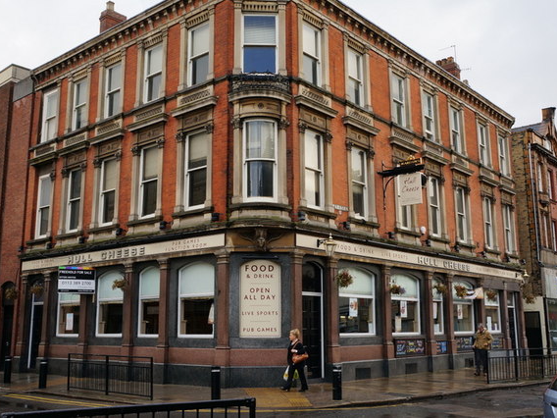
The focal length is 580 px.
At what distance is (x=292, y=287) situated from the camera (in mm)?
17819

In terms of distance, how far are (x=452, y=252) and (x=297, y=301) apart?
1082 cm

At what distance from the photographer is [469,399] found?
51.6 ft

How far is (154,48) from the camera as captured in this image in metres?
22.3

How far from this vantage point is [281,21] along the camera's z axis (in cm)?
1936

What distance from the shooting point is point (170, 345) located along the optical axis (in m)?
19.2

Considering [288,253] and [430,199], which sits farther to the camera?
[430,199]

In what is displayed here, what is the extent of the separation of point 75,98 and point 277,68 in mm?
10779

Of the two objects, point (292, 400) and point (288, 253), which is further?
point (288, 253)

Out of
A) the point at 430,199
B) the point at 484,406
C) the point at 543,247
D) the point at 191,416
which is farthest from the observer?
the point at 543,247

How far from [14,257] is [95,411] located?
75.1 feet

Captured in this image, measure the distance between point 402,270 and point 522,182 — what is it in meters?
15.6

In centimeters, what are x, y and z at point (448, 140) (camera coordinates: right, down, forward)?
(807, -323, 2747)

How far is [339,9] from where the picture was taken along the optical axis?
21.4 metres

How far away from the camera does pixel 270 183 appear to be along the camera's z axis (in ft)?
60.7

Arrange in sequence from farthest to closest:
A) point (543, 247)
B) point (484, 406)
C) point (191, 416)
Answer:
point (543, 247), point (484, 406), point (191, 416)

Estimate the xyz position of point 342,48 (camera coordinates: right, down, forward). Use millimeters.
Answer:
(2419, -6042, 21765)

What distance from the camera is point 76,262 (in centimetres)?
2319

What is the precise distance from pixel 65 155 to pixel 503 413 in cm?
1978

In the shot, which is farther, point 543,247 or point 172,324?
point 543,247

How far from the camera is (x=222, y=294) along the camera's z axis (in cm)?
1773

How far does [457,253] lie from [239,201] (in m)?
12.5

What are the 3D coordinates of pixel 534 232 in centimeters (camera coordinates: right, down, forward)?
(1488, 134, 3365)
